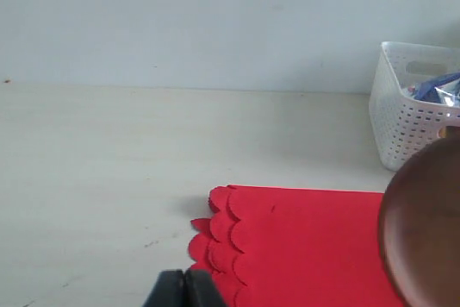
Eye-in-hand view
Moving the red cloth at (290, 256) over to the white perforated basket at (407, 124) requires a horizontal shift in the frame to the right.
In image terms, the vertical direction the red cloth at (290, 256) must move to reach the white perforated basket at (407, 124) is up.
